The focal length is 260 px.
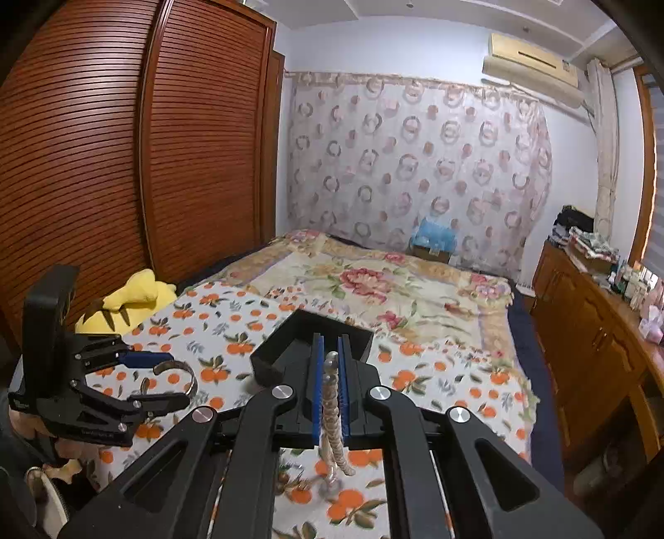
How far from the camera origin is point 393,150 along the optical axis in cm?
184.4

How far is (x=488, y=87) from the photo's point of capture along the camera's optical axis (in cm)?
127.3

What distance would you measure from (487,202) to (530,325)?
1167 millimetres

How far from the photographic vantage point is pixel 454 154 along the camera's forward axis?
1664 millimetres

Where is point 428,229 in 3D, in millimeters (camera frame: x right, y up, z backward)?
(803, 411, -1962)

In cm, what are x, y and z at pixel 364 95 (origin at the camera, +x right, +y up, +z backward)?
(28.1, 153.7, -171.3)

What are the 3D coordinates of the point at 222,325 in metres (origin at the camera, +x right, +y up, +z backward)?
(-0.199, -0.084, -0.436)

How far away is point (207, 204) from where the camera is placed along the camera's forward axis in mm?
1055

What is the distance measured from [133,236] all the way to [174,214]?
202 millimetres

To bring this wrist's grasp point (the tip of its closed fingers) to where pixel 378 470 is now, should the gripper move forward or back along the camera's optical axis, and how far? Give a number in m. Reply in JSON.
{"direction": "forward", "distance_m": 0.100}

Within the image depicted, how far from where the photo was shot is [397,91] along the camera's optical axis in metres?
1.604

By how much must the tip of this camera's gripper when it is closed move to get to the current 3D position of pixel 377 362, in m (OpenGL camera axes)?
(0.073, -0.094, -0.256)

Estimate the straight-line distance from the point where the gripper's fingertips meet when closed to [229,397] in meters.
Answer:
0.257

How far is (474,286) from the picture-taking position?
48.27 inches

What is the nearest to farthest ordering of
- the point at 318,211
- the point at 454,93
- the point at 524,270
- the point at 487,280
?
the point at 487,280, the point at 454,93, the point at 524,270, the point at 318,211

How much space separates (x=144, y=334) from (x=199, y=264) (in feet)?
2.597

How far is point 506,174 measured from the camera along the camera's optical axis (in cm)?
151.6

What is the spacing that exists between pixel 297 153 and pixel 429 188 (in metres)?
1.220

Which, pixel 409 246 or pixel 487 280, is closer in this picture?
pixel 487 280

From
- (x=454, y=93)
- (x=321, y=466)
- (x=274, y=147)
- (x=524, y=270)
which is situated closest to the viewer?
(x=321, y=466)

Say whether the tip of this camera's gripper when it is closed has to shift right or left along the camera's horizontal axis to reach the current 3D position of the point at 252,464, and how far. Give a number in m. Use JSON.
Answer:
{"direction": "left", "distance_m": 0.020}

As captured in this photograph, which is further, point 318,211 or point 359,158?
point 318,211

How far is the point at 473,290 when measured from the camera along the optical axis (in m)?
1.198

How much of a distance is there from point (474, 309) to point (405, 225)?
118.6 cm

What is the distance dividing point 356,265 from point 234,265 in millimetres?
638

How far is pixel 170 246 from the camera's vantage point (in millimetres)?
915

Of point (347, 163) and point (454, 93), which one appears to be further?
point (347, 163)
